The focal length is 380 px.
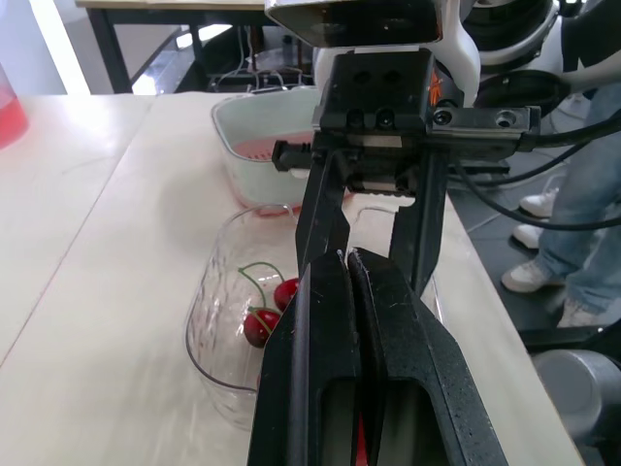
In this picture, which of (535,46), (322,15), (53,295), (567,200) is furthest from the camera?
(567,200)

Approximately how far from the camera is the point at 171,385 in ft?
0.855

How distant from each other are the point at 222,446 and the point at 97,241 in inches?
9.48

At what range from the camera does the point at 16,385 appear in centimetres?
26.3

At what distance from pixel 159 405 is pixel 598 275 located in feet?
3.776

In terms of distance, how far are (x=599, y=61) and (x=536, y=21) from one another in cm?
5.8

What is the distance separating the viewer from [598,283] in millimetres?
1016

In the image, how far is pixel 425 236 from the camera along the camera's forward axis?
124 millimetres

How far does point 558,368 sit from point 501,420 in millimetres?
198

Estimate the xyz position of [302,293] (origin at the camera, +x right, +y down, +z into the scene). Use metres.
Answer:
(-0.002, 0.011, 0.072)

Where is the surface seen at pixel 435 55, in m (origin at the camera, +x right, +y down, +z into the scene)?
(0.043, -0.062, 0.133)

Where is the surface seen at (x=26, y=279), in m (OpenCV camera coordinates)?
(-0.253, 0.040, 0.335)

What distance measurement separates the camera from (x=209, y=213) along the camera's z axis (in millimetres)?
396

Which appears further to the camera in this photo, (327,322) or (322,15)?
(322,15)

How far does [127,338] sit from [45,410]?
65 millimetres

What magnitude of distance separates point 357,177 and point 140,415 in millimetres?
212

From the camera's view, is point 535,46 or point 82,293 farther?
point 82,293

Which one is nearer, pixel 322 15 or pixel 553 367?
pixel 322 15

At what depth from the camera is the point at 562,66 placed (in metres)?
0.250

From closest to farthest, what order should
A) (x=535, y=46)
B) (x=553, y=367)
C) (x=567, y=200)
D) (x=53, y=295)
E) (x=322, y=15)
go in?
1. (x=322, y=15)
2. (x=535, y=46)
3. (x=53, y=295)
4. (x=553, y=367)
5. (x=567, y=200)

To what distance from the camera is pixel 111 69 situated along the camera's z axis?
3.507 ft

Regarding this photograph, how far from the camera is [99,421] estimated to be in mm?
244

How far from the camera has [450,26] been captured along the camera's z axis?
12.6 cm
